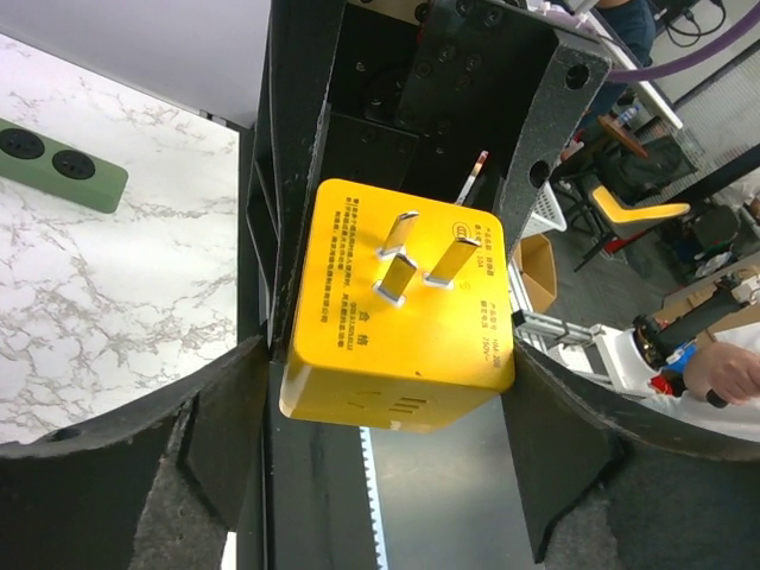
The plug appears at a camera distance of 12 centimeters.
